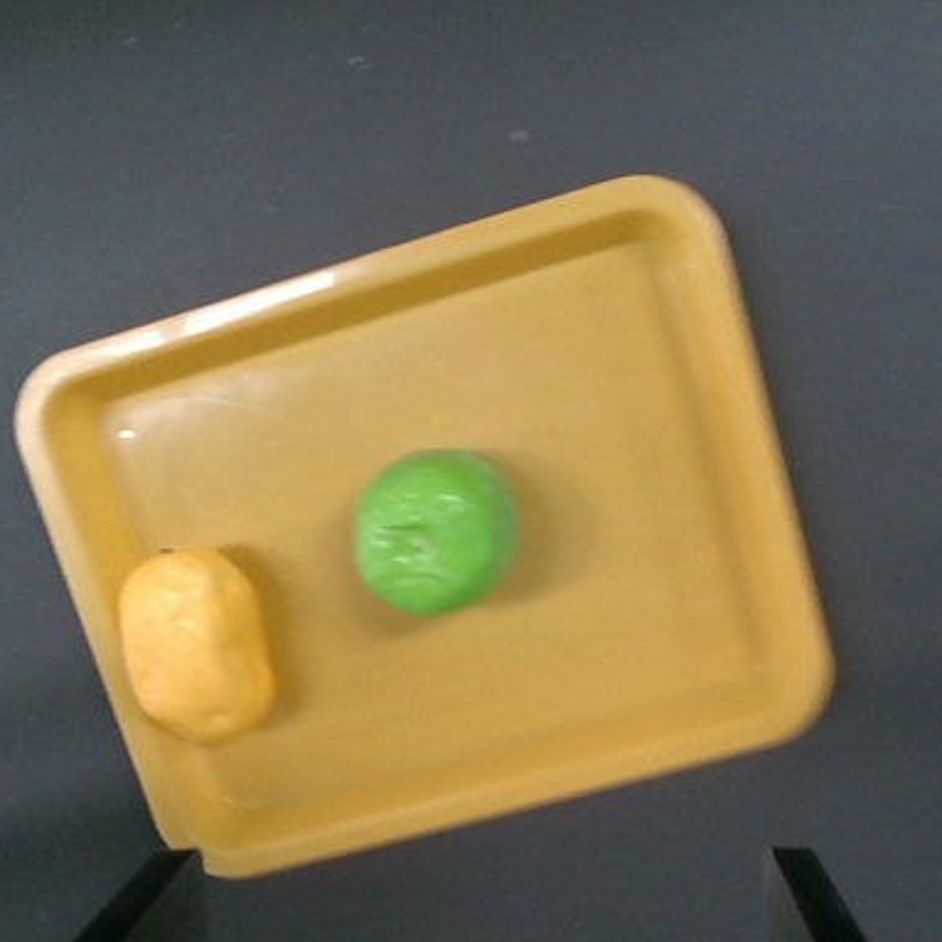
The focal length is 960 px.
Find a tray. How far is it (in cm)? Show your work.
Pixel: (648, 446)
Edge pixels: (85, 626), (778, 440)
Size in pixels = sqrt((778 - 85)^2 + (626 - 440)^2) = 718 px
Actual size ≈ 32.1 cm
Depth = focal length * actual size / size in pixels = 960 * 32.1 / 718 = 42.9 cm
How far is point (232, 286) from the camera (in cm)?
44.1
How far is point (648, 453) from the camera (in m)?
0.446
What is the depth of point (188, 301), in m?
0.443
